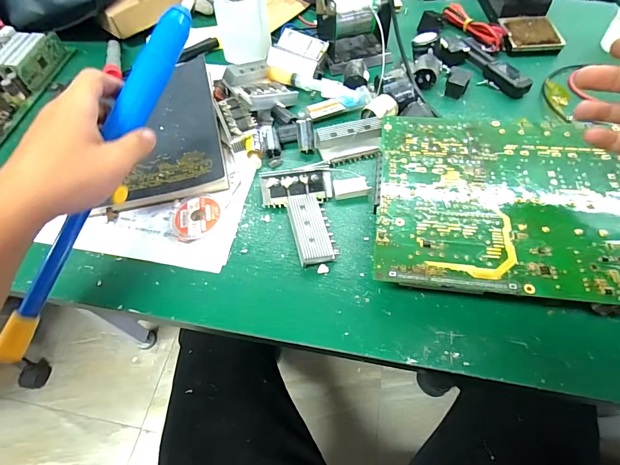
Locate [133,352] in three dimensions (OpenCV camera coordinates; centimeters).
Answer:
(-51.6, 35.2, 104.5)

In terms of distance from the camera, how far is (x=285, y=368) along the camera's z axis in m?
1.008

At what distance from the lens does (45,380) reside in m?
0.997

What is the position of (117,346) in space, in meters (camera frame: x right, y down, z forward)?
(-0.562, 0.331, 1.045)

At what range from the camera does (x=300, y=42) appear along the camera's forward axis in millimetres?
473

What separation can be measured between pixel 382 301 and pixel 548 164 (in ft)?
0.658

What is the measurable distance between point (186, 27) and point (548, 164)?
0.349m

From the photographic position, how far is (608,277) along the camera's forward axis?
26.3 cm

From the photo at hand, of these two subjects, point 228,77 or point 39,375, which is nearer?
point 228,77

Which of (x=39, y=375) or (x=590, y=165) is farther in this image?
(x=39, y=375)

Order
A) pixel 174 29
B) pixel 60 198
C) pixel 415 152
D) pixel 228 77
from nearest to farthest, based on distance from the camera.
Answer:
1. pixel 60 198
2. pixel 174 29
3. pixel 415 152
4. pixel 228 77

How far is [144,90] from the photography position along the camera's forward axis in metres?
0.302

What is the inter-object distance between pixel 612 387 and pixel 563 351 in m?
0.037

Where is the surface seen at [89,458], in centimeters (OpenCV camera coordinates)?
(-56.6, 57.9, 91.8)

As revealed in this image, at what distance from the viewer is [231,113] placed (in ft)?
1.321

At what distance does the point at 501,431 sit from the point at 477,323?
0.762 feet

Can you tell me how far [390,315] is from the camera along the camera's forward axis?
0.299 meters

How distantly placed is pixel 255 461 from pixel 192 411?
10.1 centimetres

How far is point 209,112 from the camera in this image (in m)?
0.410

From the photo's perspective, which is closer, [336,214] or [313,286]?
[313,286]

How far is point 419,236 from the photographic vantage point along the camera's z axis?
0.296 m

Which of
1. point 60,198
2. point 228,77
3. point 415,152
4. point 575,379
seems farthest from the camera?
point 228,77

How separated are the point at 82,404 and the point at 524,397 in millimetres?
1096
